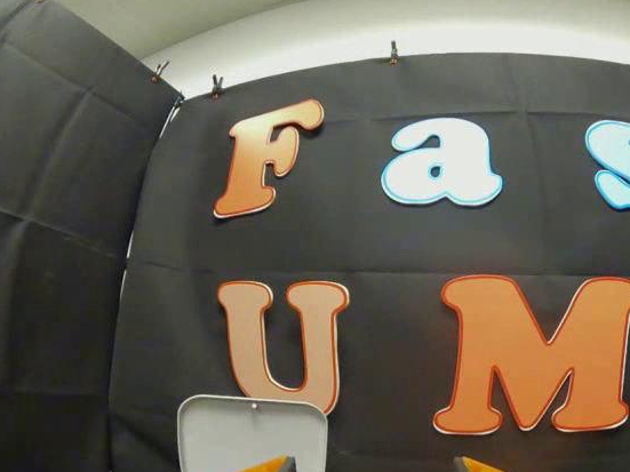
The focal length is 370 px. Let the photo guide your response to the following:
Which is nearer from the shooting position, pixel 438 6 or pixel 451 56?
pixel 451 56

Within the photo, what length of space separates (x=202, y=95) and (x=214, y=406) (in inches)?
50.68

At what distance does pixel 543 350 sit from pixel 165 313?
2.956 feet

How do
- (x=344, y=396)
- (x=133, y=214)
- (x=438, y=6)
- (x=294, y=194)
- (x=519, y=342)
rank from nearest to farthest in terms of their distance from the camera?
(x=519, y=342), (x=344, y=396), (x=294, y=194), (x=133, y=214), (x=438, y=6)

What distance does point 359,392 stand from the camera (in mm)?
652

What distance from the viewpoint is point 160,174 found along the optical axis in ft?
3.737

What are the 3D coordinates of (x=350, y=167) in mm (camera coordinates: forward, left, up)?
(885, -83, 193)

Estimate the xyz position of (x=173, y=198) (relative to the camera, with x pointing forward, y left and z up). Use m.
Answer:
(1.081, 0.443, 0.142)

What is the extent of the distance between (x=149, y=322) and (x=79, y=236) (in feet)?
1.106

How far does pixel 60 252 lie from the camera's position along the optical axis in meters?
0.790

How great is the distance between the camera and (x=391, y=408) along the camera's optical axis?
61.5cm

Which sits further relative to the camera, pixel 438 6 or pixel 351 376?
pixel 438 6

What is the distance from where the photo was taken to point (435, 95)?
34.77 inches

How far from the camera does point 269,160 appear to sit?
3.333 ft

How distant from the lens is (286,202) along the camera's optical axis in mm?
921

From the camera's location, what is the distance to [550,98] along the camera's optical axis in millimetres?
729

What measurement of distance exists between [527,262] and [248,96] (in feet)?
3.516

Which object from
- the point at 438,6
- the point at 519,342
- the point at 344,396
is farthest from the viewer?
the point at 438,6

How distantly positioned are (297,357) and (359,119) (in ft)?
2.301

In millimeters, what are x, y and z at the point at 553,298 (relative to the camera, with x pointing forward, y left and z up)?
(558, -436, -121)

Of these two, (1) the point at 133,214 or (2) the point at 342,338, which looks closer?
(2) the point at 342,338

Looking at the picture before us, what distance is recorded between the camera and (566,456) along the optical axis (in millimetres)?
438

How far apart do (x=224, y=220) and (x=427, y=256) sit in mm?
559
